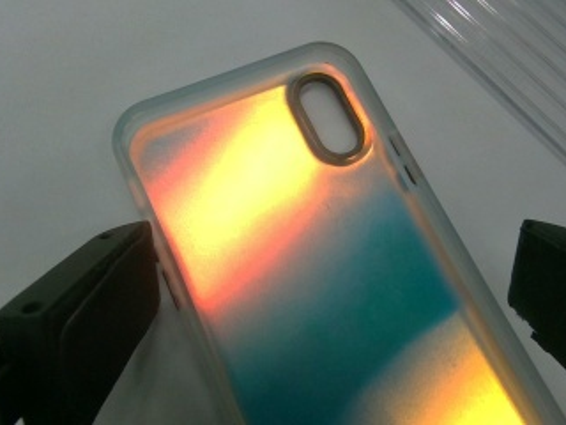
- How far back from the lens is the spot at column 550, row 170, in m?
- Roughly 0.125 m.
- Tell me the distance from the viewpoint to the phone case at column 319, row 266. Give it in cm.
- The depth is 10.8 cm.
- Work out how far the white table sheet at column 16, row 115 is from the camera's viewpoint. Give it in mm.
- Close to 111 mm.
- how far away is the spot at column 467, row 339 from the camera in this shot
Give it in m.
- About 0.107 m.
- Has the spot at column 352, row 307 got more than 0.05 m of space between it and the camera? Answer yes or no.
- yes
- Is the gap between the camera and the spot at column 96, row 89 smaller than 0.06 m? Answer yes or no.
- no
